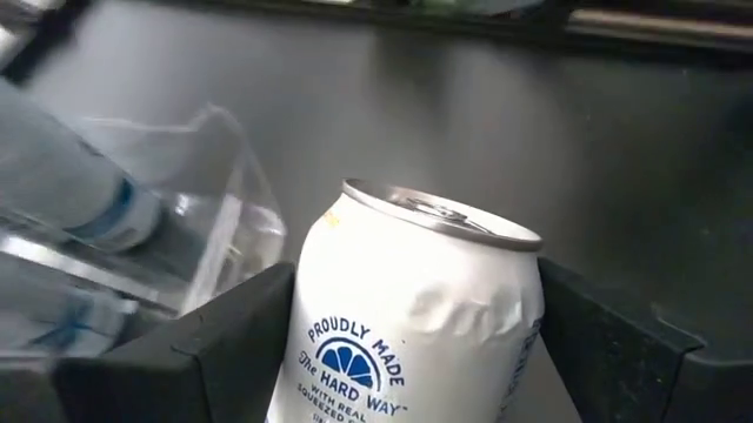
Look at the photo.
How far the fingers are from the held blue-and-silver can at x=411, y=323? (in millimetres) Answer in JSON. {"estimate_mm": 33}
